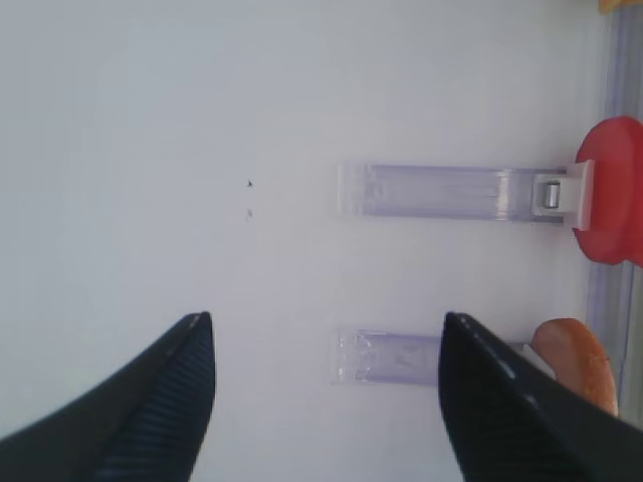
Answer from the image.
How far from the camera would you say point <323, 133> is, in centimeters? Its depth is about 33.4 centimetres.
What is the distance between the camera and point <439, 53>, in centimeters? It's 32.3 centimetres away.
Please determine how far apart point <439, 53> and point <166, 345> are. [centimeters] It comes to 28.3 centimetres.
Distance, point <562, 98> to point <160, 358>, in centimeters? Around 30.8 centimetres.
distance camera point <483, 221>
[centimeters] Looks like 32.8 centimetres.
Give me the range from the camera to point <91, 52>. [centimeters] Maybe 34.5 centimetres.
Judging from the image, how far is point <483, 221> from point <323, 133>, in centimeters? They're about 12.3 centimetres apart.
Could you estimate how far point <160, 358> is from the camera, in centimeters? It's 9.2 centimetres away.
